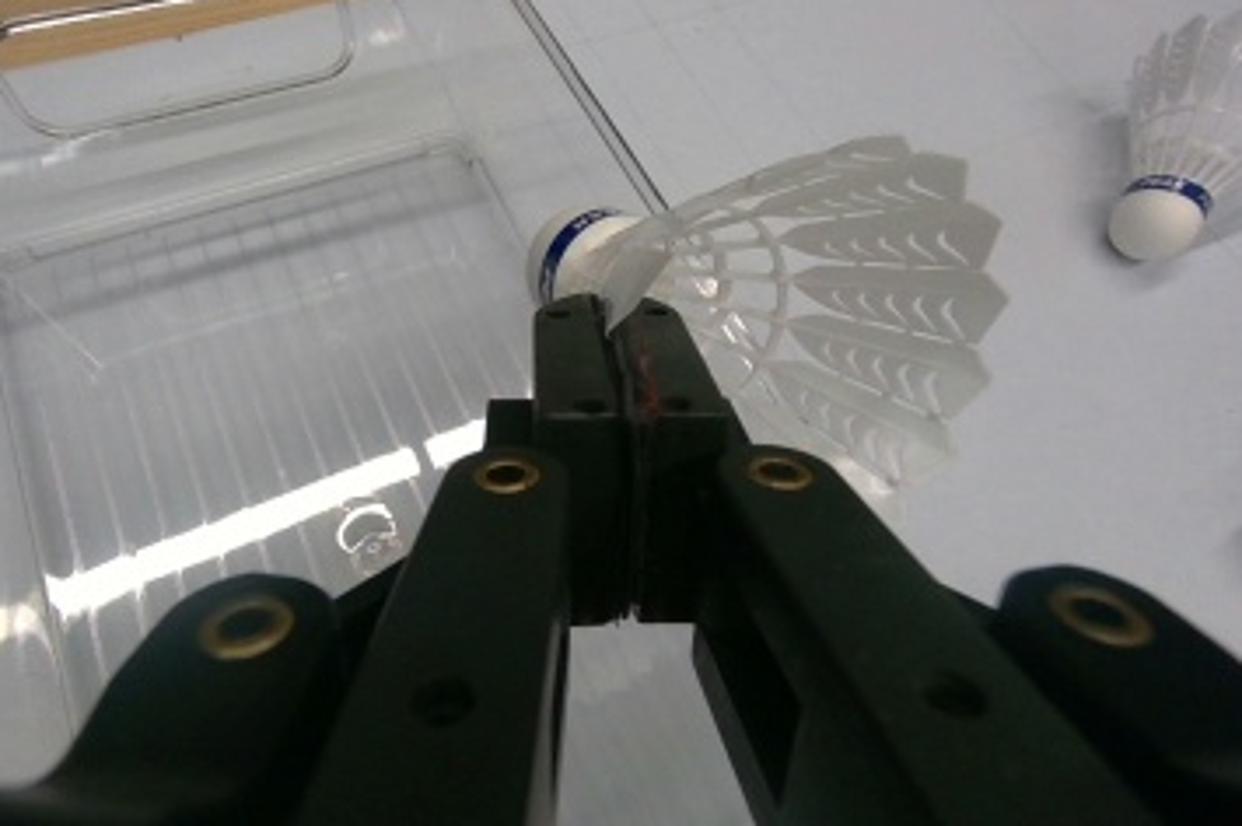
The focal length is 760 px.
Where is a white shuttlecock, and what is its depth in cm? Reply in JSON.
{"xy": [855, 344], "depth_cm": 14.6}
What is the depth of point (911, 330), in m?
0.140
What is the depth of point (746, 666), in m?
0.078
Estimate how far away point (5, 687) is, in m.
0.173
